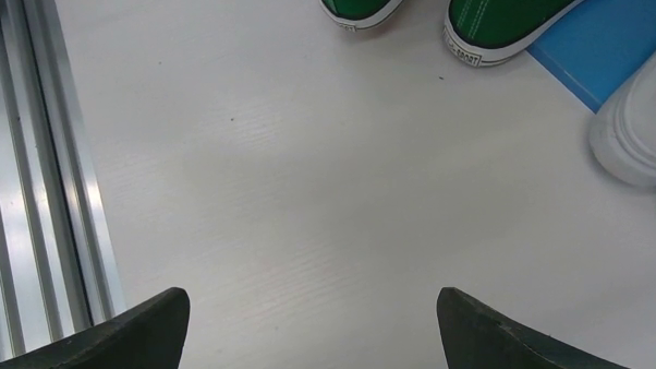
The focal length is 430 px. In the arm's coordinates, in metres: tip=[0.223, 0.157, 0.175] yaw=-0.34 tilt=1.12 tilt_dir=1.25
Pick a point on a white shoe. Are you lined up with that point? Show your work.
White shoe: at (631, 128)
Where the gripper would land if lowered vertically: (320, 327)
Gap right in the picture ~ 0.207 m
Gap up in the picture ~ 0.127 m
Picture right, in the arm's axes = (cos(yaw), sin(yaw)) = (cos(-0.34), sin(-0.34)) = (0.943, -0.333)
Picture up, in the arm's axes = (-sin(yaw), cos(yaw)) = (0.333, 0.943)
Move = gap right * picture right + gap up * picture up = 0.207 * (0.943, -0.333) + 0.127 * (0.333, 0.943) = (0.237, 0.051) m
New position = tip + move = (0.223, 0.157) + (0.237, 0.051) = (0.460, 0.208) m
Length of the move = sqrt(0.237**2 + 0.051**2) = 0.242 m
Lined up (within 0.02 m)? 0.242 >= 0.02, so no
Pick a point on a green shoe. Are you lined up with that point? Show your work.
Green shoe: at (498, 16)
Where the gripper would land if lowered vertically: (320, 327)
Gap right in the picture ~ 0.123 m
Gap up in the picture ~ 0.207 m
Picture right, in the arm's axes = (cos(yaw), sin(yaw)) = (cos(-0.34), sin(-0.34)) = (0.943, -0.333)
Picture up, in the arm's axes = (-sin(yaw), cos(yaw)) = (0.333, 0.943)
Move = gap right * picture right + gap up * picture up = 0.123 * (0.943, -0.333) + 0.207 * (0.333, 0.943) = (0.185, 0.154) m
New position = tip + move = (0.223, 0.157) + (0.185, 0.154) = (0.408, 0.311) m
Length of the move = sqrt(0.185**2 + 0.154**2) = 0.241 m
Lined up (within 0.02 m)? 0.241 >= 0.02, so no
